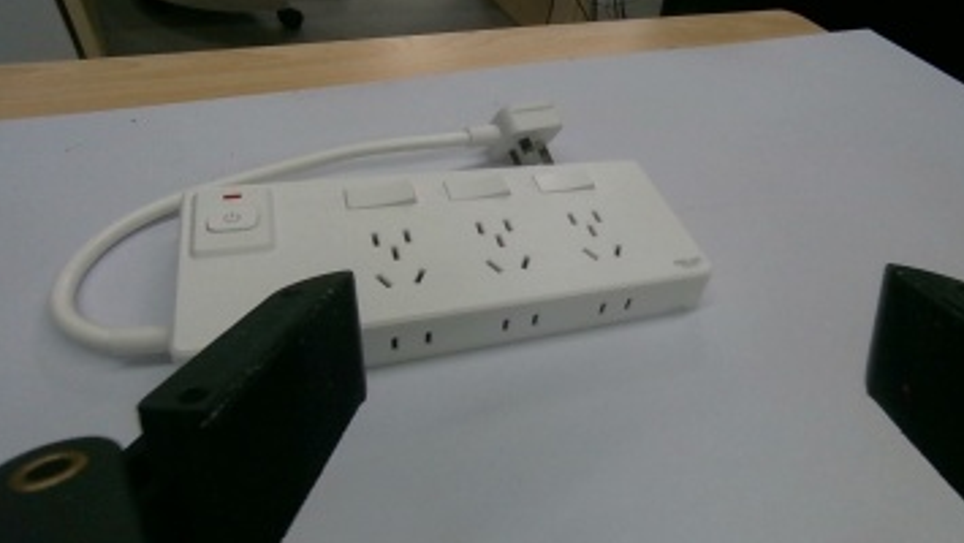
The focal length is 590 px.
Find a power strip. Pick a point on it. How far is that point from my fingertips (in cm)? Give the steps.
Where the fingertips would meet: pixel (604, 300), depth ≈ 11.4 cm
Power strip: pixel (503, 253), depth ≈ 24.9 cm
Ahead = object depth − fingertip depth = 24.9 − 11.4 = 13.5 cm
Right of the fingertips ≈ -3.1 cm
Down from the fingertips ≈ -1.1 cm
Straight-line distance = √(ahead² + right² + down²) = √(13.5² + (-3.1)² + (-1.1)²) = 13.9 cm
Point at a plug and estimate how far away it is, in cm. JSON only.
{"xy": [528, 123], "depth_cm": 31.1}
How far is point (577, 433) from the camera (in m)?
0.22
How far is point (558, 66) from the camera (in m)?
0.44
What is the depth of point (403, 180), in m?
0.27
